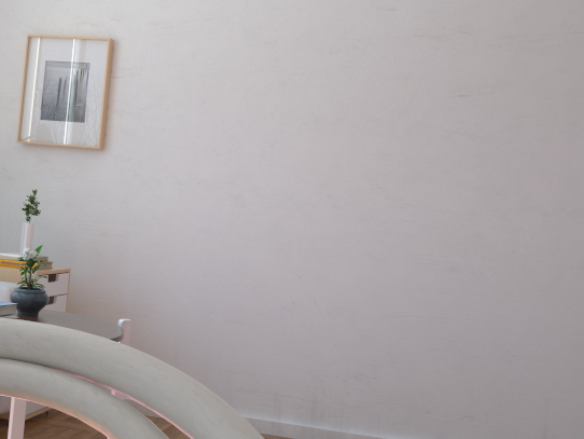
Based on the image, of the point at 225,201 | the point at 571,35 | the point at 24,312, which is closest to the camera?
the point at 24,312

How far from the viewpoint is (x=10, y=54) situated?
454cm

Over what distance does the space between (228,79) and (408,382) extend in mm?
1552

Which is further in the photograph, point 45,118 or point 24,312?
point 45,118

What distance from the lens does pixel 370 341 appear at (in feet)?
13.8

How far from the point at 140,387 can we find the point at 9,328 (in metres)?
0.08

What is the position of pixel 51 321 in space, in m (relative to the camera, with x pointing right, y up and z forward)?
(-0.57, -0.24, 2.25)

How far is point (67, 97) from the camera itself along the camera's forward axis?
4.44 metres

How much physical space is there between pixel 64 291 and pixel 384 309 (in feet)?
4.60

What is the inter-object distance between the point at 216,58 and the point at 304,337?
132 cm

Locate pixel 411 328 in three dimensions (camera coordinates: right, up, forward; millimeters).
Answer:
(504, -462, 4182)

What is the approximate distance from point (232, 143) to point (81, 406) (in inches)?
154

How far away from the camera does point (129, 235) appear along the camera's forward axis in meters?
4.42

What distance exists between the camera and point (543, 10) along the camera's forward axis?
161 inches

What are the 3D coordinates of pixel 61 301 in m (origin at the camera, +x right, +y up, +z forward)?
(-1.01, -0.36, 4.17)

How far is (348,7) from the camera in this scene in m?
4.24

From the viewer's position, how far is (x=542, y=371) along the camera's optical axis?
13.4 ft

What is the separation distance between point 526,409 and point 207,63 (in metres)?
2.03

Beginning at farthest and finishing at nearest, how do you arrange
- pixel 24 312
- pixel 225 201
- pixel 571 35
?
pixel 225 201, pixel 571 35, pixel 24 312

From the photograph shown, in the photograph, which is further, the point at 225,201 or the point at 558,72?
the point at 225,201

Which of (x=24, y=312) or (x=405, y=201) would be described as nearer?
(x=24, y=312)

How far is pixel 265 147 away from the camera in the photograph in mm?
4306

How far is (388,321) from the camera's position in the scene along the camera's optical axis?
4.20 m
